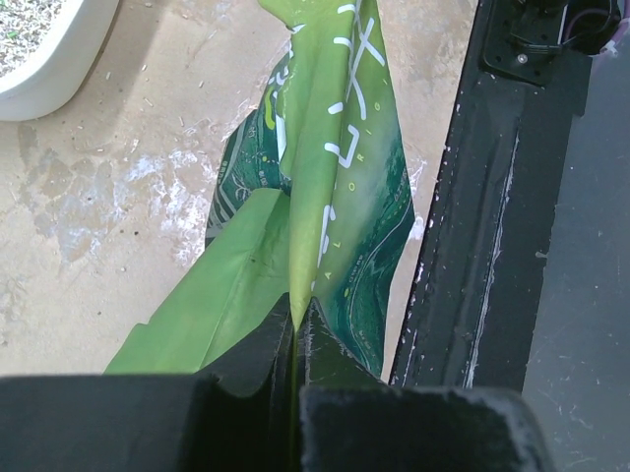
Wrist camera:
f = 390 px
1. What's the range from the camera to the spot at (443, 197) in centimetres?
33.7 cm
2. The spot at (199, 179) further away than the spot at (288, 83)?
yes
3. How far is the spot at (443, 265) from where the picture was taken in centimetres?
32.7 cm
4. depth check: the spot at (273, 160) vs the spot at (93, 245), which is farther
the spot at (93, 245)
